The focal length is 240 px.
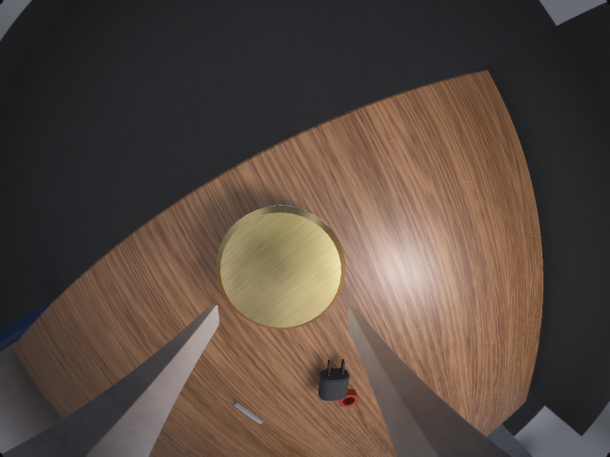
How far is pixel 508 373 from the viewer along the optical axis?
9.29 inches

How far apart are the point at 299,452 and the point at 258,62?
117.6 centimetres

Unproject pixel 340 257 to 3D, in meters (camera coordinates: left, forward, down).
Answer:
(-0.023, 0.147, 0.018)

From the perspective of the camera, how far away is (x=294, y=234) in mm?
142

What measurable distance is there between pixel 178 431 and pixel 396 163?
15.80 inches

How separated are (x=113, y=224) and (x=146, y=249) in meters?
0.989

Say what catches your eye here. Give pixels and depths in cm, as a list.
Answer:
- can [280, 267]: 14.4 cm
- nut [350, 400]: 19.8 cm
- charger [334, 383]: 17.6 cm

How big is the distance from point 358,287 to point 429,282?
0.071 meters

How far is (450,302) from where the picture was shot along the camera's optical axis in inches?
7.83

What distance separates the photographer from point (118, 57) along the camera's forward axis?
2.347 feet

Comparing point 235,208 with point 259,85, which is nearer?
point 235,208

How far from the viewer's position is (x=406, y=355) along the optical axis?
202 millimetres

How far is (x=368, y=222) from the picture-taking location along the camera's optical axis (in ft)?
0.594

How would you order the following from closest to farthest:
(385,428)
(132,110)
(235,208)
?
(235,208), (385,428), (132,110)

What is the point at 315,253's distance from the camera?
0.474ft

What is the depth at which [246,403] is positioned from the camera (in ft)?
0.635

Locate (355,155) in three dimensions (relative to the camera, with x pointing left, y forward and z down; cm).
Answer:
(-3.9, 17.4, -5.7)
